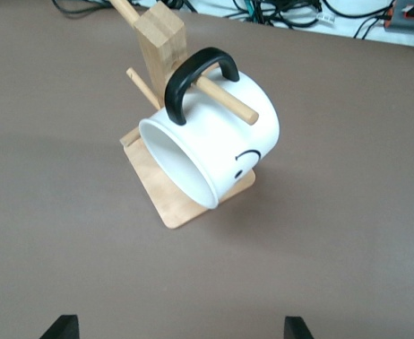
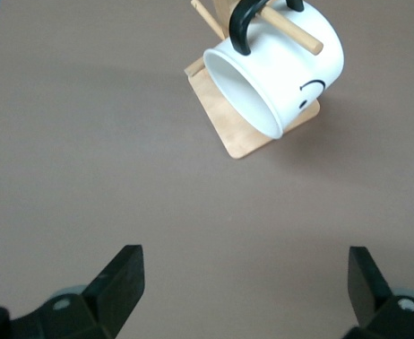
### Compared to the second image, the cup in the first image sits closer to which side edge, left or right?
left

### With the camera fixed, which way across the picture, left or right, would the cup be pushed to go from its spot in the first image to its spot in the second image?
right

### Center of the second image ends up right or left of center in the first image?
left

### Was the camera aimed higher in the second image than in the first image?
no

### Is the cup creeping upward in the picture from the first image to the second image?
yes

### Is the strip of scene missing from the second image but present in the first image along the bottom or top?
top

